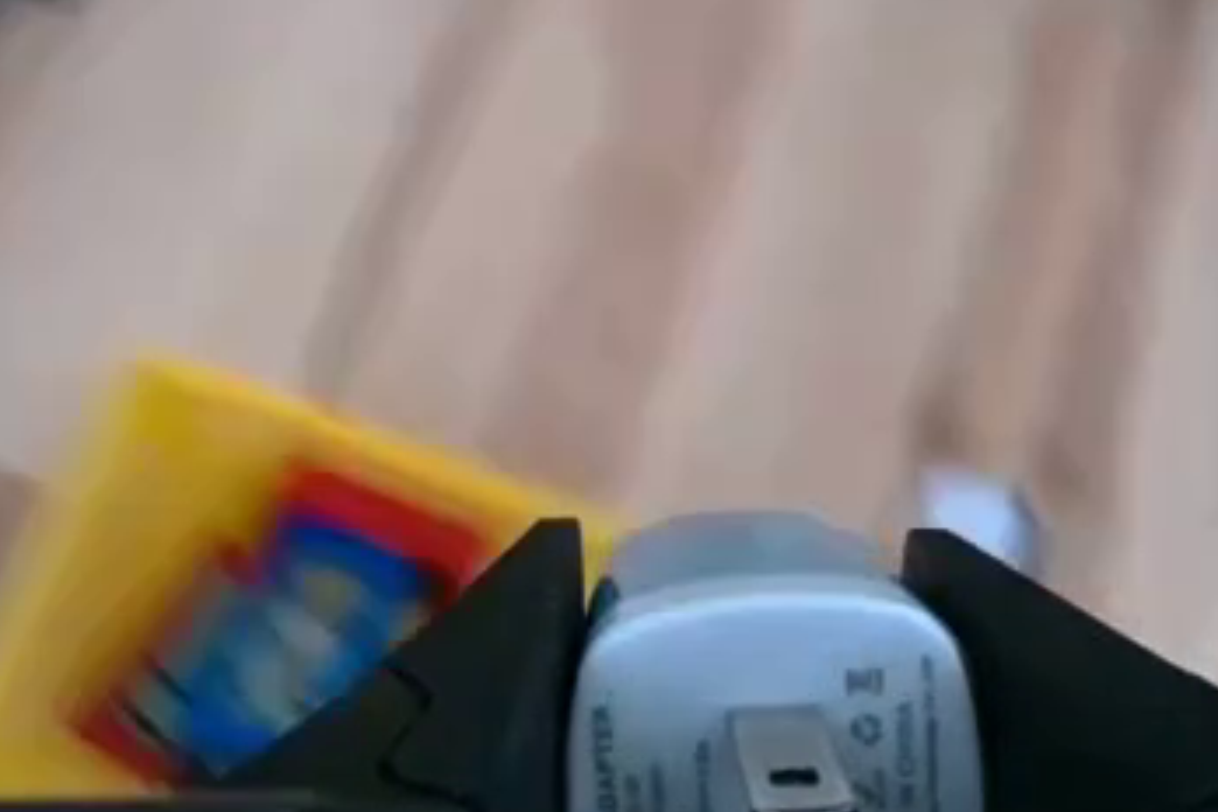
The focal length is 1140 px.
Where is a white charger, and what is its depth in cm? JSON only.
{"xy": [775, 754], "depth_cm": 7.6}
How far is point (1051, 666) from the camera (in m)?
0.075
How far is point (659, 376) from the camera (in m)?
0.365
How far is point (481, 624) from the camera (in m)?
0.082
